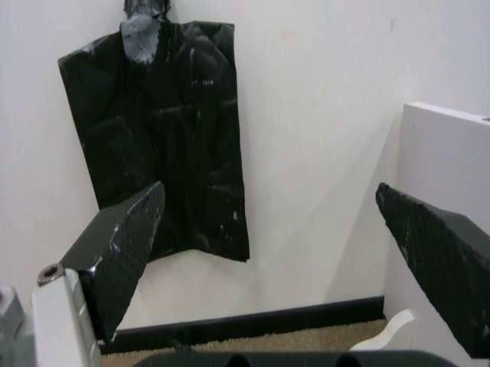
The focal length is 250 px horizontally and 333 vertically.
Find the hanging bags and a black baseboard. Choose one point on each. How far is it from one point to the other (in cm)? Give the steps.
Hanging bags: pixel (164, 129), depth ≈ 46.9 cm
Black baseboard: pixel (253, 325), depth ≈ 64.2 cm
Offset across the image ≈ 39.1 cm
Depth offset = 64.2 - 46.9 = 17.3 cm
Distance = sqrt(offset across the image^2 + depth offset^2) = sqrt(39.1^2 + 17.3^2) = 42.8 cm
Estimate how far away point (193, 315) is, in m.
0.63
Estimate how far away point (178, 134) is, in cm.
47.0
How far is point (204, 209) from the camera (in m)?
0.51
